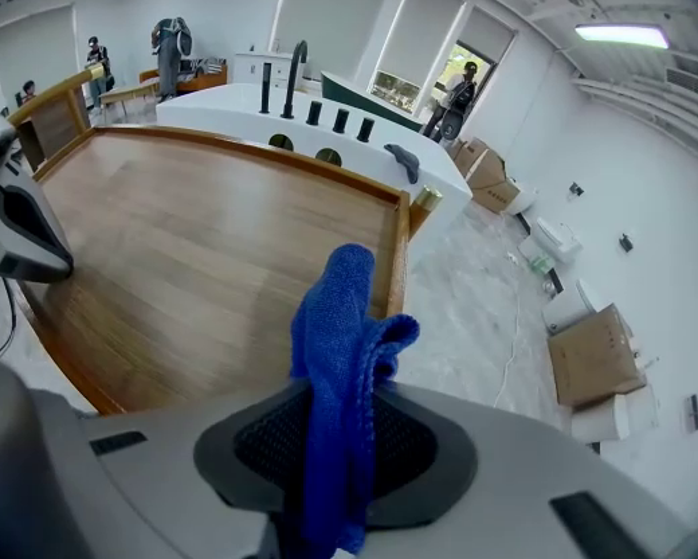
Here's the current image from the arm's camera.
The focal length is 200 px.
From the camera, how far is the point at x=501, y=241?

1.947 m

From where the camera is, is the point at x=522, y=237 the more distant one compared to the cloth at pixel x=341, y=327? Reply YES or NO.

YES

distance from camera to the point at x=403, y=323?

0.101 m

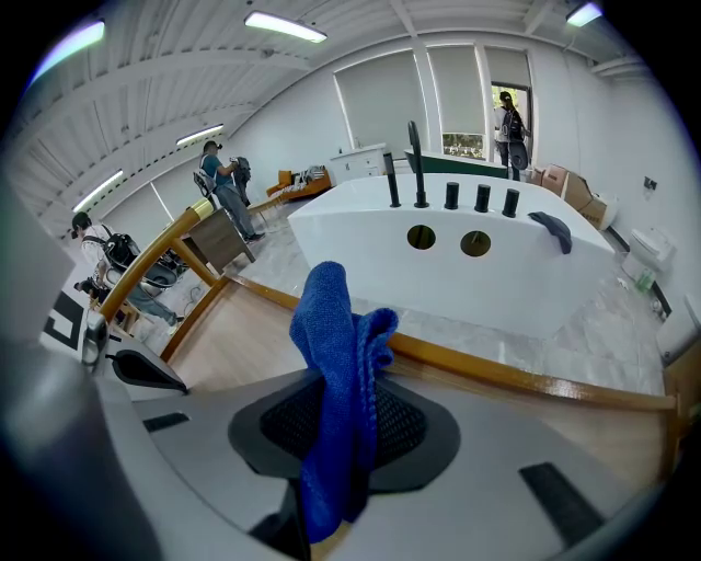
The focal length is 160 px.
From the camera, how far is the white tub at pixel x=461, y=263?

0.561 m

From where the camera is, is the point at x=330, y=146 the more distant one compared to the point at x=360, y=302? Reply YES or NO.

YES

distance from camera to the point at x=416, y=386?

0.074 m

